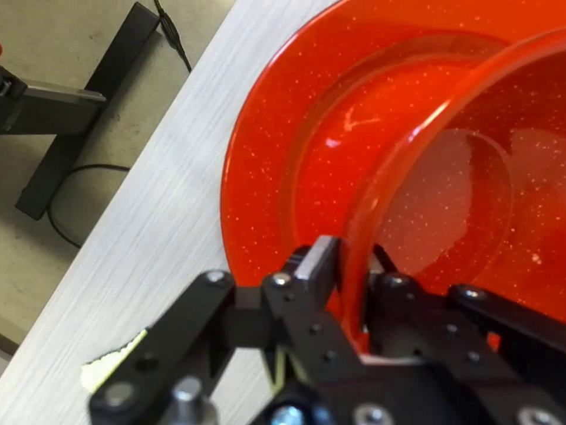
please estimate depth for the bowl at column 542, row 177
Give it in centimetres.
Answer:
~22 centimeters
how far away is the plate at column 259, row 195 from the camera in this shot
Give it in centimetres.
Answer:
~26 centimeters
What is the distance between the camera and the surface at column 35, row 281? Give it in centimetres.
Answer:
~123 centimeters
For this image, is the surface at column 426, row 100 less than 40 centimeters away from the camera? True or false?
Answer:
True
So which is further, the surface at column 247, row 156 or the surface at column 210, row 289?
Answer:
The surface at column 247, row 156
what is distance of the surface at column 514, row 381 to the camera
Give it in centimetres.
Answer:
~8 centimeters
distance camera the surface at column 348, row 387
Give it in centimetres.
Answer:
~8 centimeters
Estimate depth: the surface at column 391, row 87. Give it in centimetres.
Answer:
~26 centimeters
